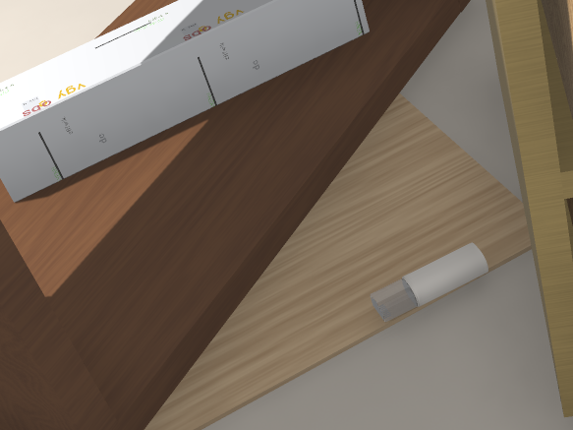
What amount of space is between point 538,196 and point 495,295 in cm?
12.7

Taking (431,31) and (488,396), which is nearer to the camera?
(488,396)

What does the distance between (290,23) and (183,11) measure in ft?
0.182

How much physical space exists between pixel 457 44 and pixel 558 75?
0.768ft

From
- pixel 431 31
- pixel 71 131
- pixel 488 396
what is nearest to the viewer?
pixel 488 396

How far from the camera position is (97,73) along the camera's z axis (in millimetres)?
553

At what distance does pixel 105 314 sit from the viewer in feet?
1.584

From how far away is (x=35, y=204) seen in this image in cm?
55.7

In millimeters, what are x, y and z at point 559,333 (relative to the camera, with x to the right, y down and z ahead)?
(91, 39, 375)

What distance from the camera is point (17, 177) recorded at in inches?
21.86

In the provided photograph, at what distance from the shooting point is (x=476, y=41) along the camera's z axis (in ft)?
1.942

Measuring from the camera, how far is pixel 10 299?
376 mm

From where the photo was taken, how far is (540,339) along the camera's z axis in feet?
1.420

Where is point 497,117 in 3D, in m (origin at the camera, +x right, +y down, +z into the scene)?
(0.101, -0.047, 0.540)

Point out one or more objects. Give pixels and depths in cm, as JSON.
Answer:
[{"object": "box", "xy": [167, 66], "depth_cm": 55.6}, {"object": "plug", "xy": [429, 281], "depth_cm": 45.3}]

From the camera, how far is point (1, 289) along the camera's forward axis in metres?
0.371

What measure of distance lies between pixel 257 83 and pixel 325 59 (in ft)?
0.123
